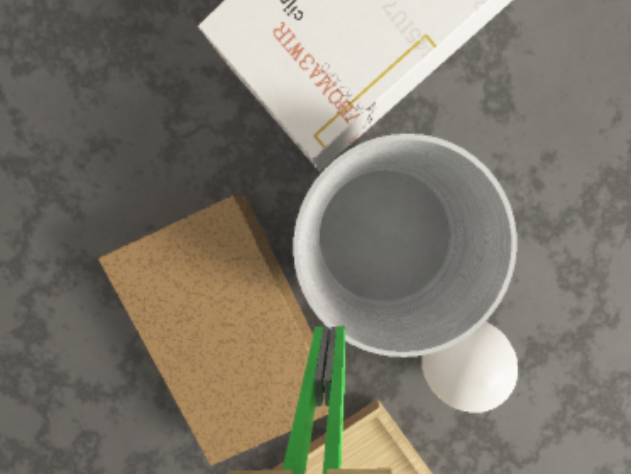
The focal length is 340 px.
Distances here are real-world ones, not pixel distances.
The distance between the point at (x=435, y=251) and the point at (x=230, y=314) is 16.3 centimeters.
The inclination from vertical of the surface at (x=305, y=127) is 90 degrees.
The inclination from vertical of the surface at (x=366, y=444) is 90 degrees.
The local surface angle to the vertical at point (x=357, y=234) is 90 degrees.
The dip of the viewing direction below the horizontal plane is 84 degrees.
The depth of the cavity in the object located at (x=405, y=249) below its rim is 9.3 centimeters.
